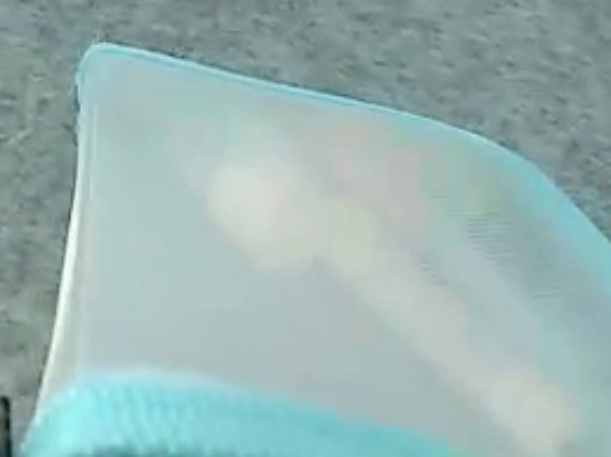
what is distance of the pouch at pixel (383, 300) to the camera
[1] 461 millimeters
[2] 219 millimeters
[2]
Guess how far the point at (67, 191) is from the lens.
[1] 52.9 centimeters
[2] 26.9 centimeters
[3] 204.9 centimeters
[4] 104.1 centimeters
[2]
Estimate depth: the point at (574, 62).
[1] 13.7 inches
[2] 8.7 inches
[1]
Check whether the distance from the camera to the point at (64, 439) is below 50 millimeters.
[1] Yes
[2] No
[2]
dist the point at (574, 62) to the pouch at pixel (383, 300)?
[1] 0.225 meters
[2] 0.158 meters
[2]
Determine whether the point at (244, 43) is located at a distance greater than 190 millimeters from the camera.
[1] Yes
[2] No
[1]
